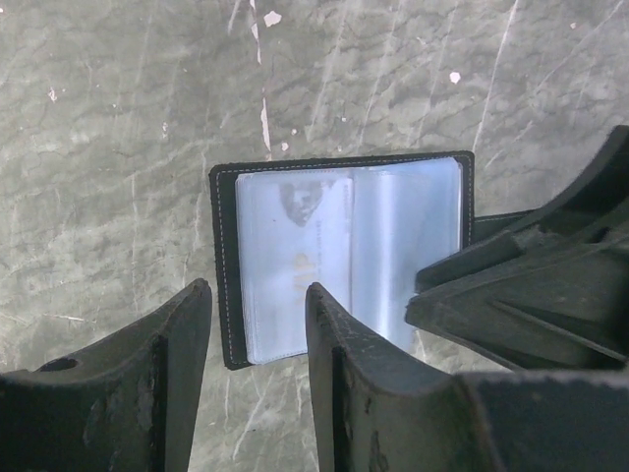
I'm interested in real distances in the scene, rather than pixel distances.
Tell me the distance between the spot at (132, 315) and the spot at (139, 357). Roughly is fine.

approx. 5 inches

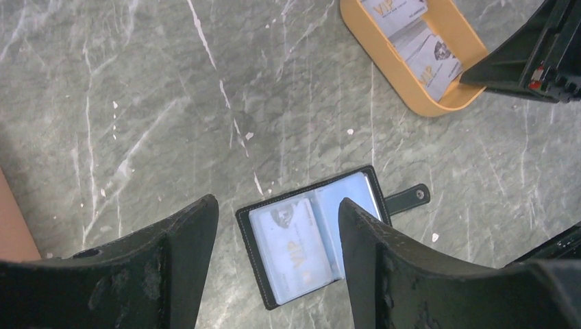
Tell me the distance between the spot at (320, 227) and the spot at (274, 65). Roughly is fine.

approx. 7 inches

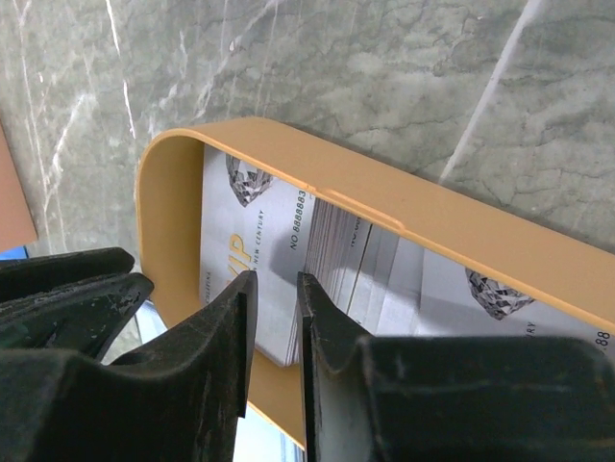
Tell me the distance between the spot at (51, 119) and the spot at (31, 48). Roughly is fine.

approx. 2 inches

